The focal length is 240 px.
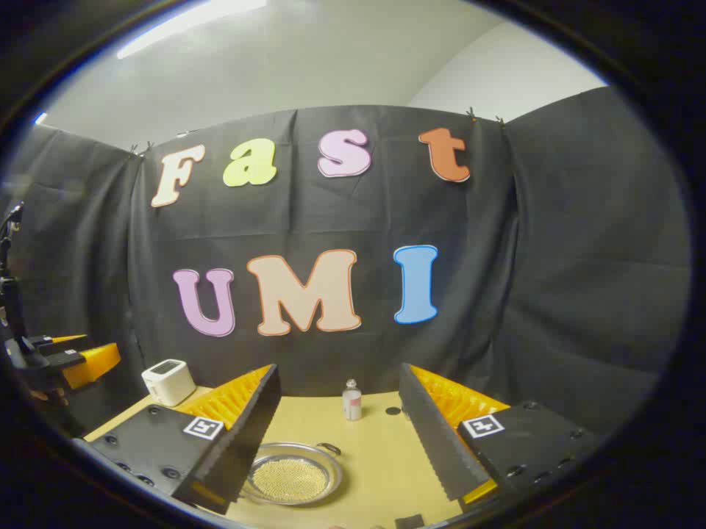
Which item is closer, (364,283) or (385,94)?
(364,283)

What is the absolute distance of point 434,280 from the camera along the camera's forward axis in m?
0.786

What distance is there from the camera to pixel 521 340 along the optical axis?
0.736 m

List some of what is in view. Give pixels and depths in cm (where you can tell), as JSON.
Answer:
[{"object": "small bottle", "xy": [352, 400], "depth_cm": 63.1}, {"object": "pot", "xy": [293, 474]}]

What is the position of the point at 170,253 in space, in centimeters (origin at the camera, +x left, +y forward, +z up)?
(68.1, 68.8, 5.4)

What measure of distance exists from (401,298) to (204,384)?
930mm

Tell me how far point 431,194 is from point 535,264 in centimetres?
52.7

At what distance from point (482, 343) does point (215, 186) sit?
1.256 metres

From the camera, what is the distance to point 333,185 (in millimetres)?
716

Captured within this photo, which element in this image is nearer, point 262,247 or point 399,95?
point 262,247

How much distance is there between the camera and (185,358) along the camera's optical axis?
72.8cm

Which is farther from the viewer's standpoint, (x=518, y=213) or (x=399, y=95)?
(x=399, y=95)

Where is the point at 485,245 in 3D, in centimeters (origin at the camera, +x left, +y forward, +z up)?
(-49.4, 78.2, 8.2)

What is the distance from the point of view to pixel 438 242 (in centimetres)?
77.3

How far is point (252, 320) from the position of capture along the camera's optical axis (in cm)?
74.0

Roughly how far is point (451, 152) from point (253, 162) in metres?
0.721

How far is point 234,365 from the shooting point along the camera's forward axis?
751 millimetres

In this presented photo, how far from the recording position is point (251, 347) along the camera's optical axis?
750 mm
